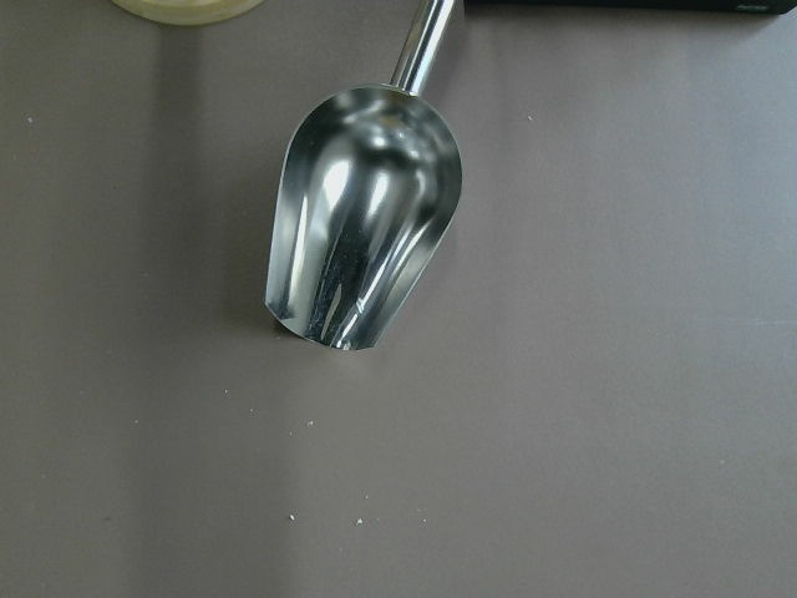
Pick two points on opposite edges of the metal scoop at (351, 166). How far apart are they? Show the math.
Real size: about 9.6 cm
Edge pixels: (284, 155), (460, 185)
Size in pixels = sqrt((460 - 284)^2 + (185 - 155)^2) = 179 px
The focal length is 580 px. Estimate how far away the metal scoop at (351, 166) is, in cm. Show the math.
Depth = focal length * real size / size in pixels = 580 * 9.6 / 179 = 31.1 cm
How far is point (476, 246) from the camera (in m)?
0.349
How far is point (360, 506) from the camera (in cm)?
33.9
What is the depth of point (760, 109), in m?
0.362
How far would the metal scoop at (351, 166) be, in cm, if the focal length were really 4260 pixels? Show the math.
Depth = focal length * real size / size in pixels = 4260 * 9.6 / 179 = 228.5 cm
